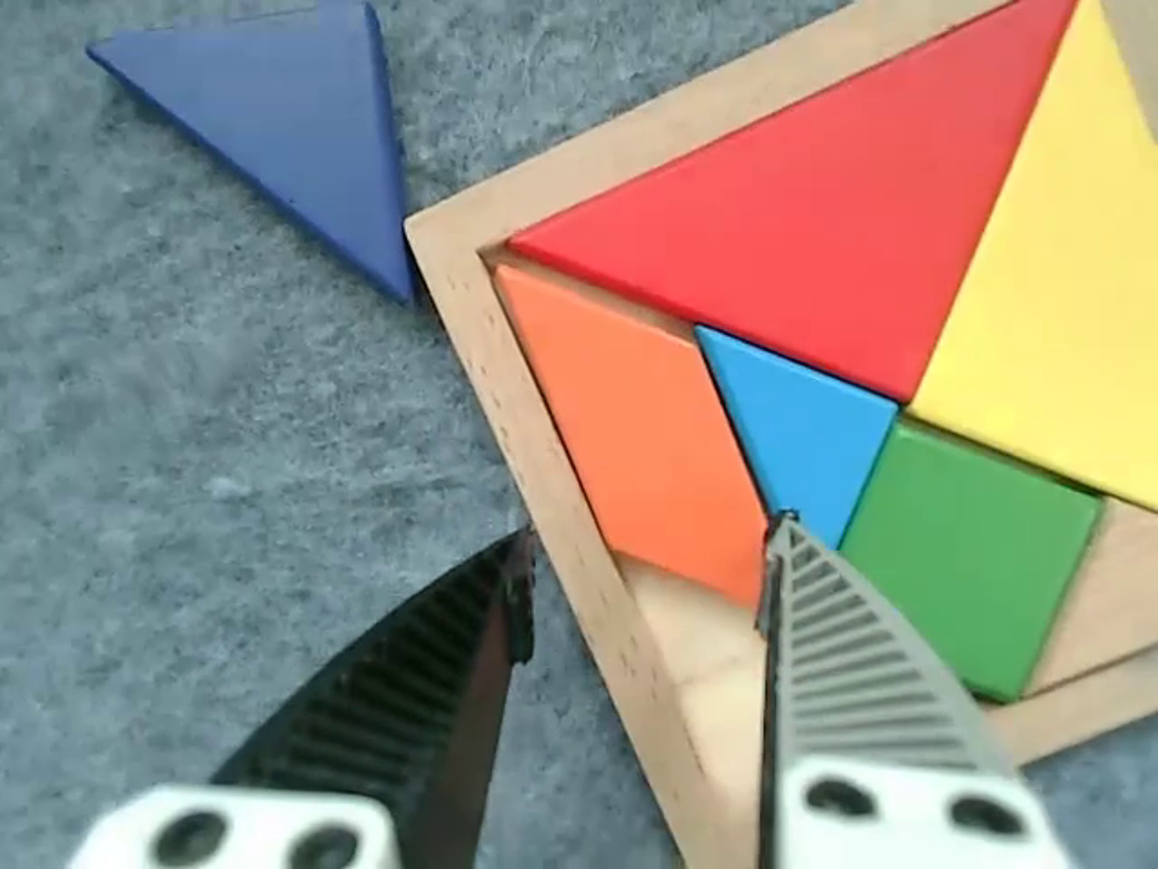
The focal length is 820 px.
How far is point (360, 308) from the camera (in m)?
0.139
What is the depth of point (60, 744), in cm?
14.7
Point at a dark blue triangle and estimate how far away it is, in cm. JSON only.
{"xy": [290, 118], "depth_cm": 12.8}
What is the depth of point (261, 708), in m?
0.145
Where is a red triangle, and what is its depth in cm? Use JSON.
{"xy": [815, 218], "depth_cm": 12.5}
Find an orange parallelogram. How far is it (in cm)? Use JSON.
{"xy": [635, 435], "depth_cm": 12.9}
